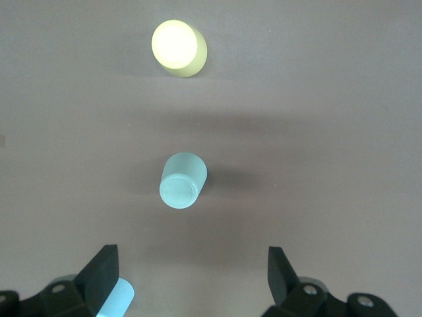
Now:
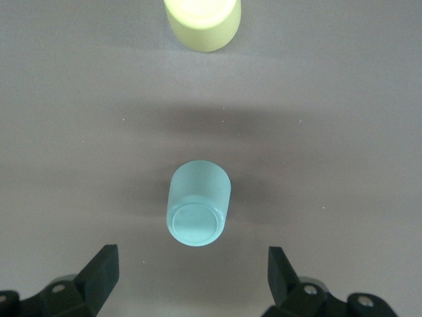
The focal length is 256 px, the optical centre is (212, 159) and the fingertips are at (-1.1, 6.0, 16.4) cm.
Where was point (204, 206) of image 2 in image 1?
[184, 181]
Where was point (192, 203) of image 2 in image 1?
[176, 178]
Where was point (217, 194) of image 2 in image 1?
[194, 173]
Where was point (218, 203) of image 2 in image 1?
[194, 179]
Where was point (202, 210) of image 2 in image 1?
[183, 183]
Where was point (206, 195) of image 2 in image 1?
[186, 173]
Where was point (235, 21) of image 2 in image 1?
[203, 57]
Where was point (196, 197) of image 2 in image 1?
[179, 175]
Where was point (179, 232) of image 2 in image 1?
[168, 198]
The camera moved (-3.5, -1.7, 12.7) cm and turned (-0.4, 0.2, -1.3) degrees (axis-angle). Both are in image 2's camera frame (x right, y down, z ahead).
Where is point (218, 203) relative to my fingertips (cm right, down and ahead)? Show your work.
Same point in image 1: (194, 179)
Lens distortion: small
Without the rotation = (194, 179) rotated by (0.4, -0.2, 1.3) degrees = (193, 177)
Shift in y = 177 − 203 = -26 px
Pixels from centre = 177 − 159 = 18 px
Depth = (focal length × move down − pixels from centre × move ahead) ÷ shift = (256 × (-1.7) − 18 × 12.7) ÷ (-26) = (-435.2 − 228.6) ÷ (-26) = -663.8 ÷ (-26) = 25.5 cm
Right of the camera = (x − centre x) × depth ÷ focal length = (218 − 212) × 25.5 ÷ 256 = 0.6 cm
Down from the camera = (y − centre y) × depth ÷ focal length = (203 − 159) × 25.5 ÷ 256 = 4.4 cm
Offset = (right, down, depth) − fingertips = (0.6, 4.4, 25.5) − (-1.1, 6.0, 16.4) = (1.7, -1.6, 9.1) cm
Would the fingertips close on that exact spot? no
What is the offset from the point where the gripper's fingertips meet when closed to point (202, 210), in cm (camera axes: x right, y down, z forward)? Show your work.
Same point in image 1: (183, 183)
Lens distortion: small
Without the rotation = (183, 183) rotated by (0.4, -0.2, 1.3) degrees = (182, 181)
Shift in y = 181 − 210 = -29 px
Pixels from centre = 181 − 159 = 22 px
Depth = (focal length × move down − pixels from centre × move ahead) ÷ shift = (256 × (-1.7) − 22 × 12.7) ÷ (-29) = (-435.2 − 279.4) ÷ (-29) = -714.6 ÷ (-29) = 24.6 cm
Right of the camera = (x − centre x) × depth ÷ focal length = (202 − 212) × 24.6 ÷ 256 = -1.0 cm
Down from the camera = (y − centre y) × depth ÷ focal length = (210 − 159) × 24.6 ÷ 256 = 4.9 cm
Offset = (right, down, depth) − fingertips = (-1.0, 4.9, 24.6) − (-1.1, 6.0, 16.4) = (0.1, -1.1, 8.2) cm
Would the fingertips close on that exact spot? no
